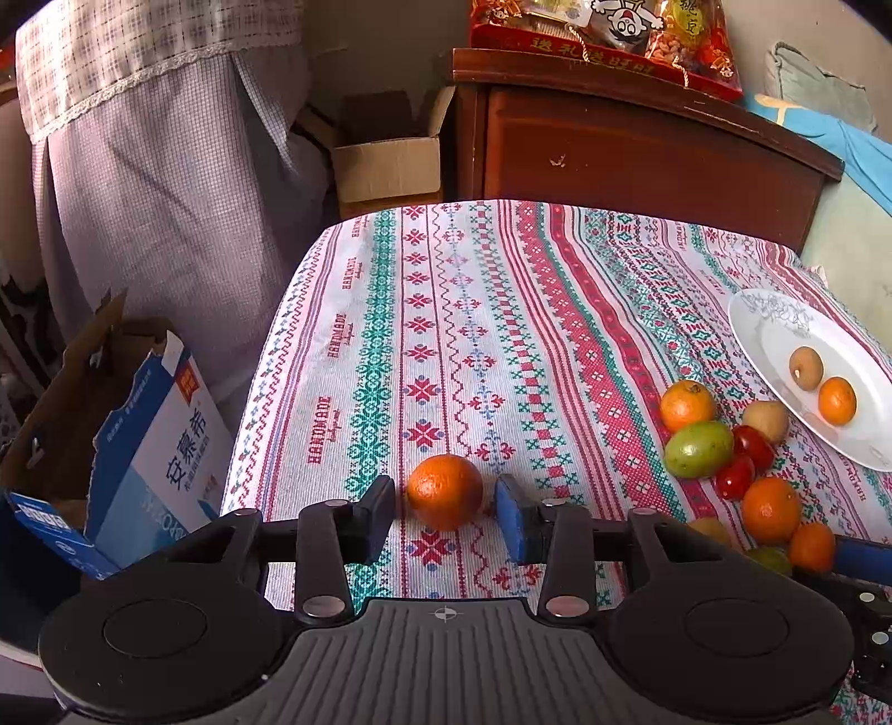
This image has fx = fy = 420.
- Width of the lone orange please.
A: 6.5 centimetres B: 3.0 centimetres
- B: 3.0 centimetres
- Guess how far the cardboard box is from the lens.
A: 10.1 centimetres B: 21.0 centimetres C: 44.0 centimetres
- C: 44.0 centimetres
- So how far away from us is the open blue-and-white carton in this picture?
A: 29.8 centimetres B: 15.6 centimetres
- A: 29.8 centimetres
